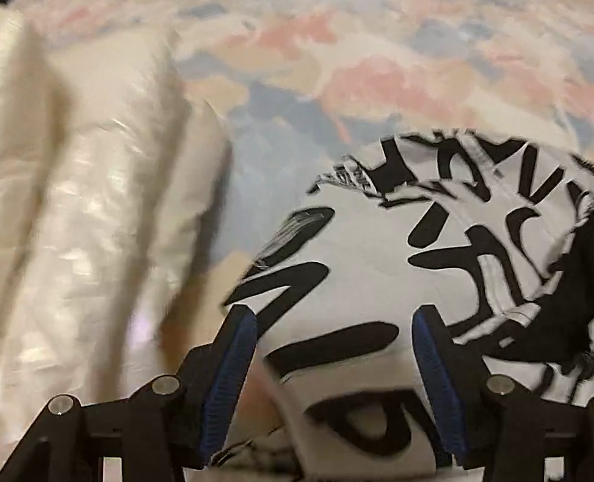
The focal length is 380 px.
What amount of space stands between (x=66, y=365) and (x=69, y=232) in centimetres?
6.9

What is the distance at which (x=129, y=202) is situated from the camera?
199 millimetres

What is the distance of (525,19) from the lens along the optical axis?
46.8cm

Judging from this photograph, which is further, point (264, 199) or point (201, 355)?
point (264, 199)

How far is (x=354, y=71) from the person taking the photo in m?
0.39

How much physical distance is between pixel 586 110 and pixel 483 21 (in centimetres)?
22.0

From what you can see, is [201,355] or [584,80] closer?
[201,355]

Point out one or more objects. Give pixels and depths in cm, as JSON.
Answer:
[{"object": "folded cream jacket", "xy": [27, 205], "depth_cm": 17.4}, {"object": "pastel patchwork bed", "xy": [406, 28], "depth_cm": 44.0}]

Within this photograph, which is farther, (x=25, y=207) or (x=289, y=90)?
(x=289, y=90)

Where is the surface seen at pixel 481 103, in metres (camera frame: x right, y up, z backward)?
(0.199, 0.150, -0.356)

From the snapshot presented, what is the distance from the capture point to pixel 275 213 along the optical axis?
0.992ft

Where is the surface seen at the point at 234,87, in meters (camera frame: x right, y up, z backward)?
(-0.072, 0.165, -0.384)

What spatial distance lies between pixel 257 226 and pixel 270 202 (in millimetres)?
24

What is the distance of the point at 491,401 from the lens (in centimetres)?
7.1

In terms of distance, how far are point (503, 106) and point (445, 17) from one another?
0.21 meters

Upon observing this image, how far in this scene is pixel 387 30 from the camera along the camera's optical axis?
0.44 m

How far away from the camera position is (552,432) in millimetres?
60

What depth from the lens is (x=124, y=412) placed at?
7.6cm
